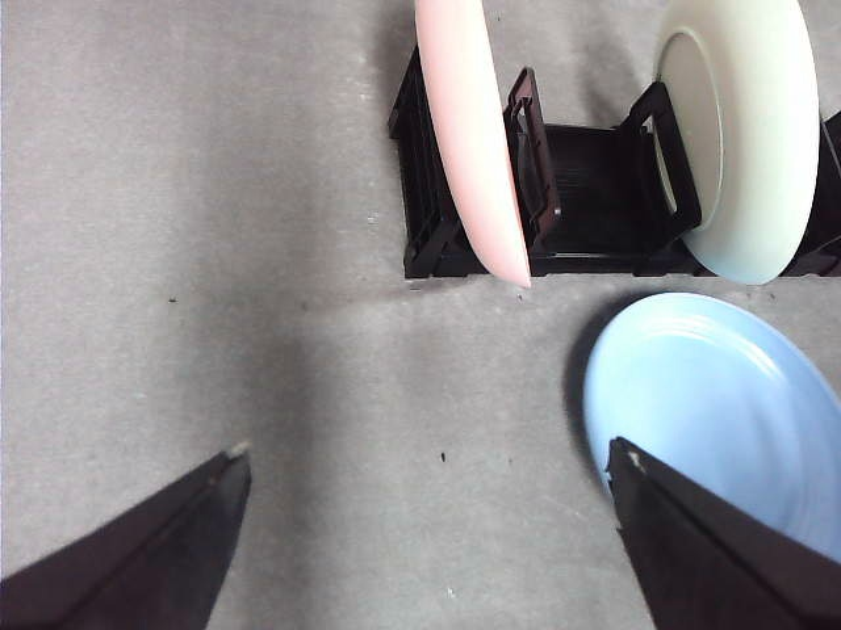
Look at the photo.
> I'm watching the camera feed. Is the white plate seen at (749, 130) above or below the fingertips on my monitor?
above
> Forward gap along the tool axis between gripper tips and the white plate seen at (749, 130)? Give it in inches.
7.9 inches
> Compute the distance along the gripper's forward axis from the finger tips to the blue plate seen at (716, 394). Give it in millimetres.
268 millimetres
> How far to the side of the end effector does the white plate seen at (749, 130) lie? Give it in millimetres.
155 millimetres right
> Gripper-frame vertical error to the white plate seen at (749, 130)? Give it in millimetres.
53 millimetres up
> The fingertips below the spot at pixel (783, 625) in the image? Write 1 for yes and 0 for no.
0
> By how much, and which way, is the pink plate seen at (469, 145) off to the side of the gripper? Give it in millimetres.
16 millimetres right
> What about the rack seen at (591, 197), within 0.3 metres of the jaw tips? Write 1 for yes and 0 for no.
0
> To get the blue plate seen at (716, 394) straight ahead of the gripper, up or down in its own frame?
down
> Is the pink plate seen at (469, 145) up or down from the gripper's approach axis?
up
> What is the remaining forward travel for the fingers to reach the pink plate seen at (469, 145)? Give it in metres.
0.155 metres
